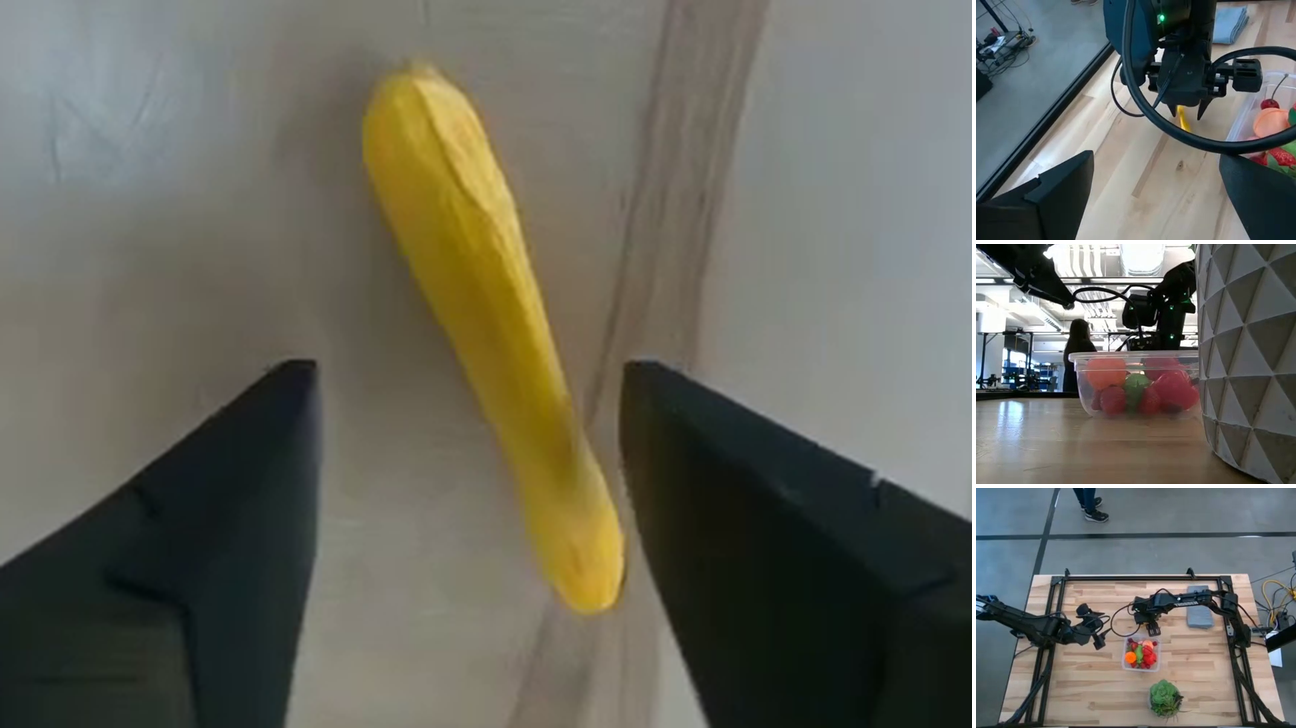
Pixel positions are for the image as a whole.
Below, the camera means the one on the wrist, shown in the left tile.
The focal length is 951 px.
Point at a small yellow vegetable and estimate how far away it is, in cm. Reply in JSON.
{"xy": [489, 326], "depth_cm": 10.8}
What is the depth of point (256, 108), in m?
0.11
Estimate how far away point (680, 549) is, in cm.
9.0
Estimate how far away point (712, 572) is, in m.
0.08
